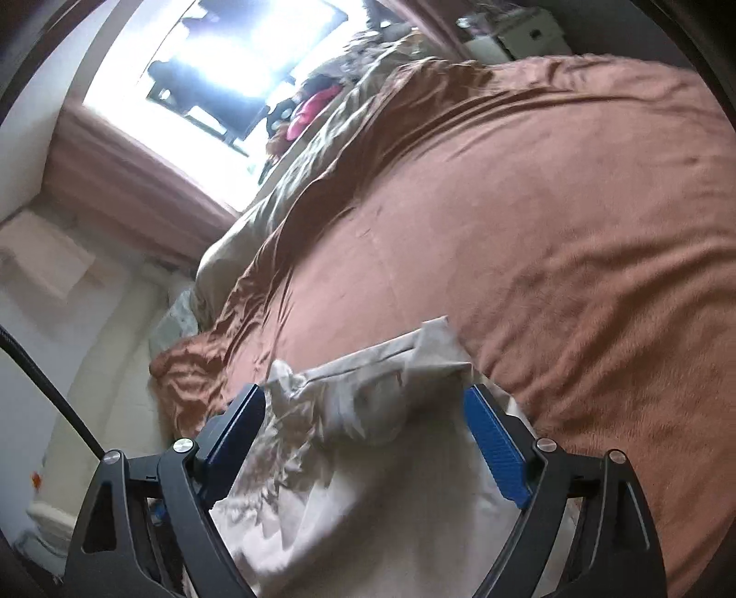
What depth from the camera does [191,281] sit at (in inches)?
61.51

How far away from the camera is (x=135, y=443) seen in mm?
867

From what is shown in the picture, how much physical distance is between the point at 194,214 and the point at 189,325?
66.6 cm

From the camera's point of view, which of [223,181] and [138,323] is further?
[223,181]

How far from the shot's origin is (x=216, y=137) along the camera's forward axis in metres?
1.887

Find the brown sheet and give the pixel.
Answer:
(552, 239)

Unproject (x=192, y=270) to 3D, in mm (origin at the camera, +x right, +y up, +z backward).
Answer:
(-1091, 240, -1611)

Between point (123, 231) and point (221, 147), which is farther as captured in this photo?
point (221, 147)

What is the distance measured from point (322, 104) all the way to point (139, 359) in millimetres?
1717

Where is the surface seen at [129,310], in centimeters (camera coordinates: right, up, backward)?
(-139.9, -1.8, -131.6)

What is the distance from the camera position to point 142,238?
1378 millimetres

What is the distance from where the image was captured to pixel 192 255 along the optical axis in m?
1.546

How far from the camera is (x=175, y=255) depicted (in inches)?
59.82

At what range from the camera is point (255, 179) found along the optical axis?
6.592 ft

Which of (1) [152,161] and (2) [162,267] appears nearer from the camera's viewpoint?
(1) [152,161]

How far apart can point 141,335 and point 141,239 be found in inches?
23.94

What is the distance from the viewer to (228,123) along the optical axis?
142.0 cm

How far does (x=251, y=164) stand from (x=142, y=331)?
1.554m
